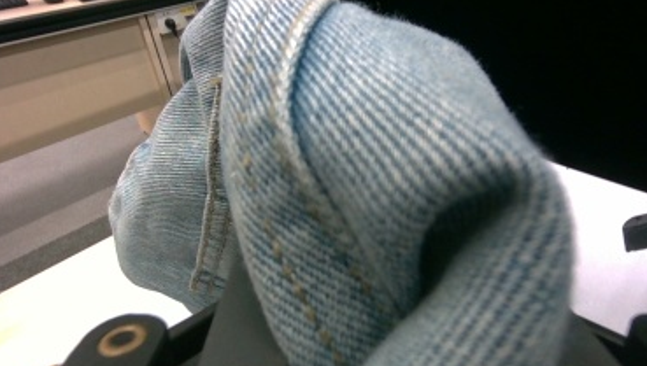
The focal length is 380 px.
From this vantage point, how far off is the denim near (349, 195)? The camera is 0.061 meters from the denim near (349, 195).
At what distance from the camera does the spot at pixel (342, 263) appear? The camera is 0.066 meters from the spot at pixel (342, 263).
So how far away from us is the spot at pixel (465, 237) in this picture? 0.059 meters or so.
Depth of the spot at pixel (95, 109) from the viewer? I'd say 1.532 meters.
